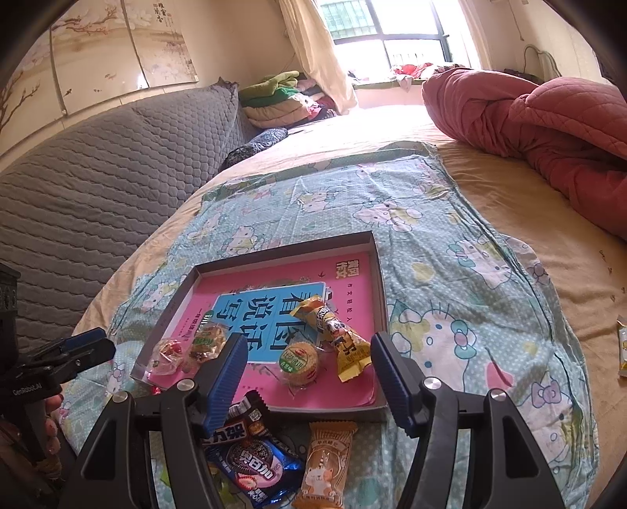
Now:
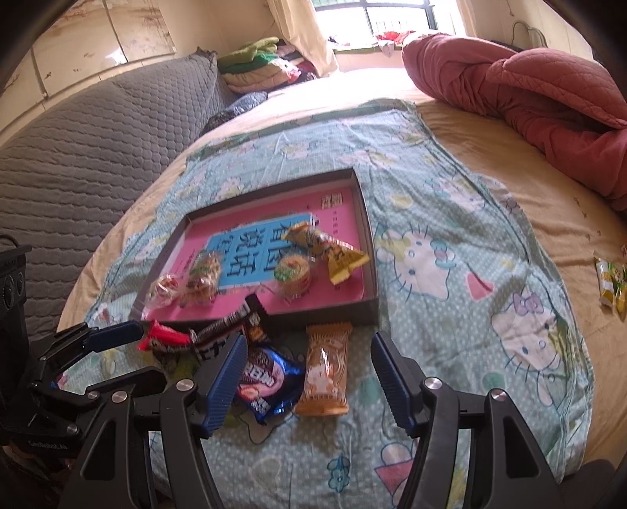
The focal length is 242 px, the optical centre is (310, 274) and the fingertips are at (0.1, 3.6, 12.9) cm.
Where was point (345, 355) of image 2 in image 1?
[348, 456]
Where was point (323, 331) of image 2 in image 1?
[327, 428]
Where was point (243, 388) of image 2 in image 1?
[241, 477]
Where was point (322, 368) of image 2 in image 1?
[321, 472]
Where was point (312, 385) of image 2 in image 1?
[309, 486]
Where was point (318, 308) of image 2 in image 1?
[322, 411]
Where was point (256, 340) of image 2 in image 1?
[257, 434]
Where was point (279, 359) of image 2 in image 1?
[279, 453]
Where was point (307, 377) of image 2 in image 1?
[306, 478]
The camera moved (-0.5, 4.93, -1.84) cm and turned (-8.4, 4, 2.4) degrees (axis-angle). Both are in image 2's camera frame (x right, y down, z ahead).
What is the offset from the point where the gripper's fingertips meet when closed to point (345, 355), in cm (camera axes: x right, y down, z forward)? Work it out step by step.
Match in image 1: (348, 456)
Lens distortion: too large to triangulate
Estimated depth ≈ 17.7 cm
Right of the camera ≈ 2.7 cm
Down from the camera ≈ 6.2 cm
From the fingertips = (right, down, depth) − fingertips = (2.7, 6.2, 17.7) − (0.1, 3.6, 12.9) = (2.6, 2.6, 4.8) cm
Would closing now pinch that exact spot? no
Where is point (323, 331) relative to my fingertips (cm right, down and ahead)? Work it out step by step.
Match in image 1: (327, 428)
Lens distortion: too large to triangulate
Estimated depth ≈ 19.4 cm
Right of the camera = (x − centre x) × depth / focal length = (323 − 310) × 19.4 / 242 = 1.0 cm
Down from the camera = (y − centre y) × depth / focal length = (331 − 274) × 19.4 / 242 = 4.6 cm
From the fingertips = (right, down, depth) − fingertips = (1.0, 4.6, 19.4) − (0.1, 3.6, 12.9) = (0.9, 1.0, 6.5) cm
Would closing now pinch that exact spot? no
